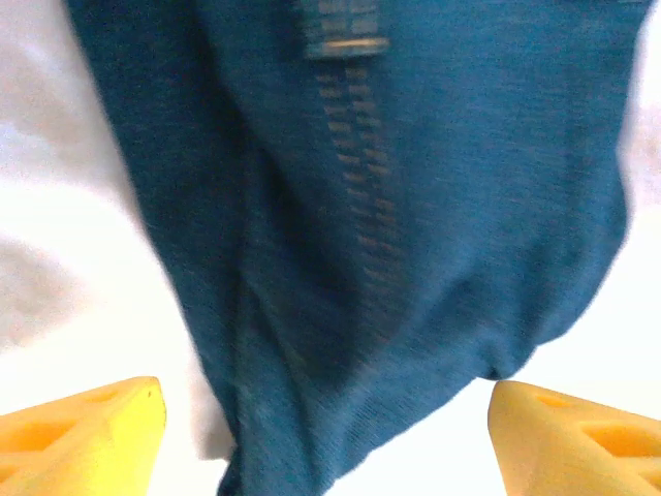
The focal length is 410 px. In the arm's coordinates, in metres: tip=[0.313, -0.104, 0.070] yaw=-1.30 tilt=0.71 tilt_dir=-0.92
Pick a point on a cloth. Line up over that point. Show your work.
Cloth: at (334, 260)
Spot straight below the gripper: (246, 341)
Gap right in the picture ≈ 0.022 m
Gap up in the picture ≈ 0.025 m
Picture right, in the arm's axes = (cos(yaw), sin(yaw)) = (cos(-1.30), sin(-1.30)) = (0.267, -0.964)
Picture up, in the arm's axes = (-sin(yaw), cos(yaw)) = (0.964, 0.267)
Move = gap right · picture right + gap up · picture up = 0.022 · (0.267, -0.964) + 0.025 · (0.964, 0.267) = (0.030, -0.015) m
Target = tip + move = (0.313, -0.104) + (0.030, -0.015) = (0.343, -0.119) m
Distance to move = √(0.030² + (-0.015)²) = 0.034 m
Already lined up (within 0.02 m)? 0.034 ≥ 0.02, so no
